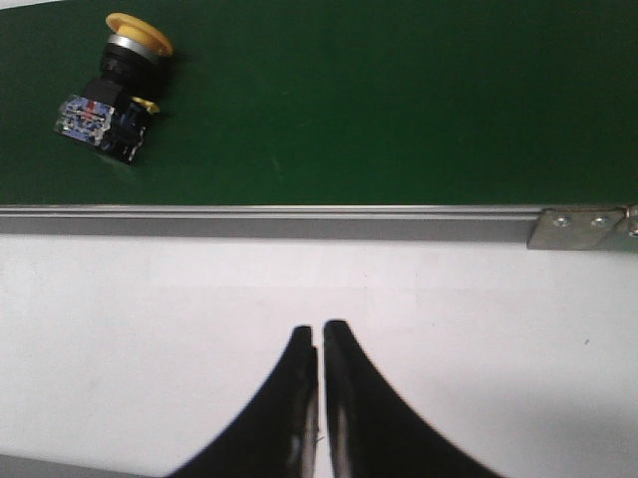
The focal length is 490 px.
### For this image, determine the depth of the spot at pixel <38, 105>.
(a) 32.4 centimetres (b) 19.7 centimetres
a

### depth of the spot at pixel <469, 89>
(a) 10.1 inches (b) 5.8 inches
a

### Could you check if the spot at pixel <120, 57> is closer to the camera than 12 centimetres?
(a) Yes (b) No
b

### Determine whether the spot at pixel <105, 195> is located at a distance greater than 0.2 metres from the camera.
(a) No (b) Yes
b

